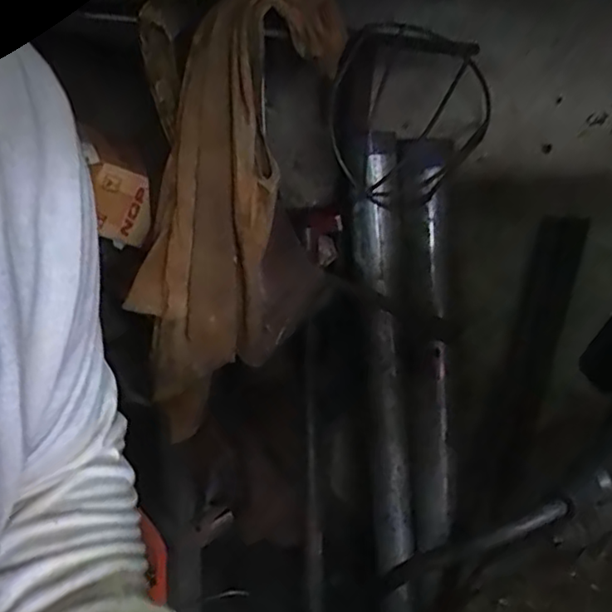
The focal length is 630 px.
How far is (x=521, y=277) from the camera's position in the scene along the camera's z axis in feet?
3.508

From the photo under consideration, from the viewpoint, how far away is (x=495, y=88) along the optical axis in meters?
0.870

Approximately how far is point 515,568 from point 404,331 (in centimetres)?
61.8

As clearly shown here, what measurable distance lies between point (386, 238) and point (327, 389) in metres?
0.288

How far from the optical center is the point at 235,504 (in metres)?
1.034

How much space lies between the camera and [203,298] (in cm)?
75.5

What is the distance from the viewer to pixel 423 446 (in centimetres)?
107.4

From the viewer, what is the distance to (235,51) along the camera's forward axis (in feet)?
2.122

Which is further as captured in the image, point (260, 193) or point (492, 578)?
point (260, 193)

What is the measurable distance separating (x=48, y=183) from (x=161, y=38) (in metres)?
0.541

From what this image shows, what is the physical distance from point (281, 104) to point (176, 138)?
527 millimetres

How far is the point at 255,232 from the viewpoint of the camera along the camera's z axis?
2.406 feet

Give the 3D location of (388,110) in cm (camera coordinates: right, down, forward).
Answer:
(13.5, -32.1, 104.3)

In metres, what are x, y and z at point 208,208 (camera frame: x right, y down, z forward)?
(-0.109, -0.110, 0.710)

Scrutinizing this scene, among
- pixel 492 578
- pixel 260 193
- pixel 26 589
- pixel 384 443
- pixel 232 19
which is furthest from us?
pixel 384 443

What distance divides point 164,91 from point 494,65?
45.6cm

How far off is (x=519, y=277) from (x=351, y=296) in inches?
11.36

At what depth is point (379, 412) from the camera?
1.089 m

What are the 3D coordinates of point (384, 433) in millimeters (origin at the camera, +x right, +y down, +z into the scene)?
(135, 222, 1091)

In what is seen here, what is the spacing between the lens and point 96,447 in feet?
1.132

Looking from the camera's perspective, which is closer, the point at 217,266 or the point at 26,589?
the point at 26,589

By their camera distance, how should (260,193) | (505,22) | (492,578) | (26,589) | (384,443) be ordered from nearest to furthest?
(26,589) < (492,578) < (260,193) < (505,22) < (384,443)

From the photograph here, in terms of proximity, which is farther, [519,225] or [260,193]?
[519,225]
